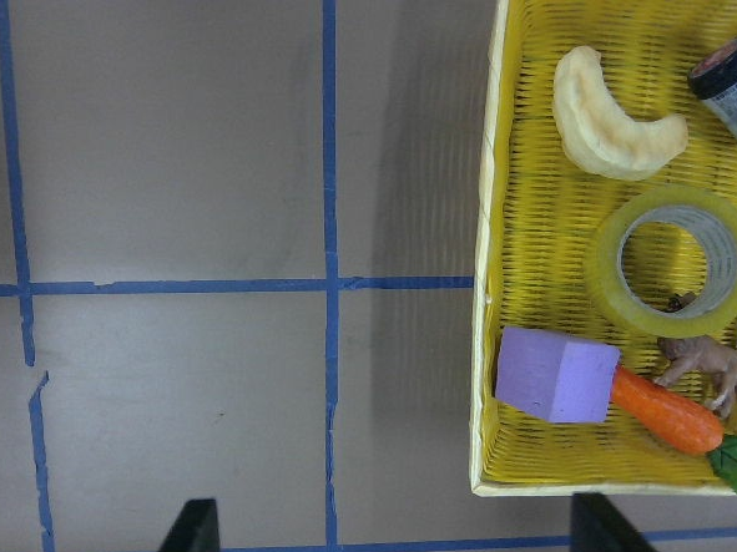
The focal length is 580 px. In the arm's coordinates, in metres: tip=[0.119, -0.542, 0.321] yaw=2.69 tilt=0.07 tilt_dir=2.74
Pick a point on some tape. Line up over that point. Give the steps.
Tape: at (703, 214)
Where the gripper would land: (340, 332)
Offset right in the image ≈ 0.258 m
Offset up in the image ≈ 0.089 m
Image right, in the arm's axes = (cos(yaw), sin(yaw)) = (cos(2.69), sin(2.69)) = (-0.900, 0.436)
Image up, in the arm's axes = (-sin(yaw), cos(yaw)) = (-0.436, -0.900)
Move = offset right × image right + offset up × image up = 0.258 × (-0.900, 0.436) + 0.089 × (-0.436, -0.900) = (-0.271, 0.032) m
Target = tip + move = (0.119, -0.542) + (-0.271, 0.032) = (-0.152, -0.510) m
Distance to move = √((-0.271)² + 0.032²) = 0.273 m
Lined up already (within 0.02 m)? 0.273 ≥ 0.02, so no
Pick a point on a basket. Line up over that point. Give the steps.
Basket: at (543, 208)
Where the gripper would land: (340, 332)
Offset right in the image ≈ 0.163 m
Offset up in the image ≈ 0.098 m
Image right, in the arm's axes = (cos(yaw), sin(yaw)) = (cos(2.69), sin(2.69)) = (-0.900, 0.436)
Image up, in the arm's axes = (-sin(yaw), cos(yaw)) = (-0.436, -0.900)
Move = offset right × image right + offset up × image up = 0.163 × (-0.900, 0.436) + 0.098 × (-0.436, -0.900) = (-0.189, -0.017) m
Target = tip + move = (0.119, -0.542) + (-0.189, -0.017) = (-0.070, -0.559) m
Distance to move = √((-0.189)² + (-0.017)²) = 0.190 m
Lined up already (within 0.02 m)? 0.190 ≥ 0.02, so no
